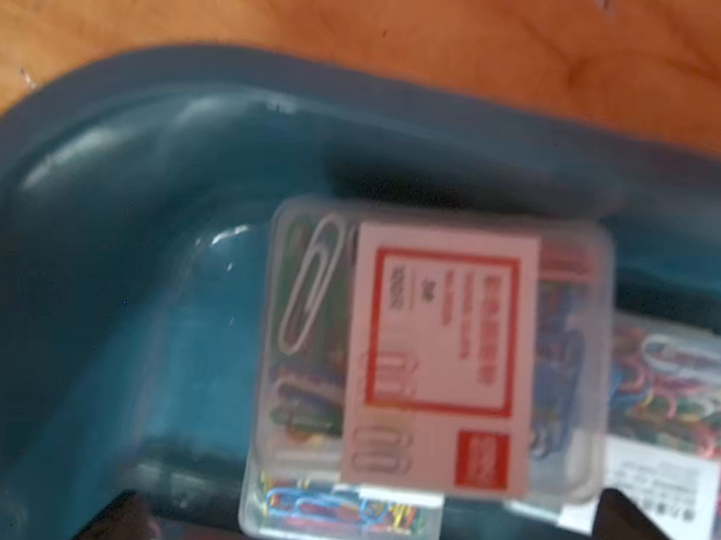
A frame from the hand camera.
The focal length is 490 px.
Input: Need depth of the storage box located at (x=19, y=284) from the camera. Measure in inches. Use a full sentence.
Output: Seen from the camera, the storage box located at (x=19, y=284) lies at a depth of 3.6 inches.
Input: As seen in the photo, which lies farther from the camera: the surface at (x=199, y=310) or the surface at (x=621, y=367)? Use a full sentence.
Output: Seen from the camera, of the surface at (x=199, y=310) and the surface at (x=621, y=367) the further one is the surface at (x=199, y=310).
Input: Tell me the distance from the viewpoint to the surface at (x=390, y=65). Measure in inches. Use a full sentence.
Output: The surface at (x=390, y=65) lies at roughly 5.7 inches from the camera.
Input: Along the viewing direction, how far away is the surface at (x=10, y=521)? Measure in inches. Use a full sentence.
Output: The depth of the surface at (x=10, y=521) is 4.4 inches.
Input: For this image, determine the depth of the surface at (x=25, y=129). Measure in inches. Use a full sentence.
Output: In camera coordinates, the surface at (x=25, y=129) has a depth of 3.0 inches.
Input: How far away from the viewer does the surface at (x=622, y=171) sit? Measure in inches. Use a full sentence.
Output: The range from the camera to the surface at (x=622, y=171) is 3.0 inches.
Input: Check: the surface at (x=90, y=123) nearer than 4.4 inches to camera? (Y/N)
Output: Y.
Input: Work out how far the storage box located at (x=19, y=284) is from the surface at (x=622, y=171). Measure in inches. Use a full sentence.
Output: The storage box located at (x=19, y=284) and the surface at (x=622, y=171) are 4.2 inches apart.
